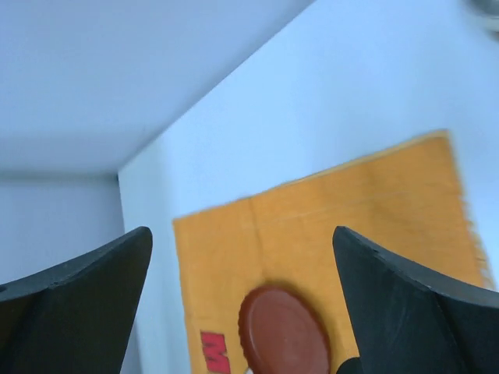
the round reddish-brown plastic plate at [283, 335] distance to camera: 46.2 cm
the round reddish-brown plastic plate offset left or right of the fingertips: 5.6 cm right
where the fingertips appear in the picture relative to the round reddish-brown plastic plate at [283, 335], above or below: above
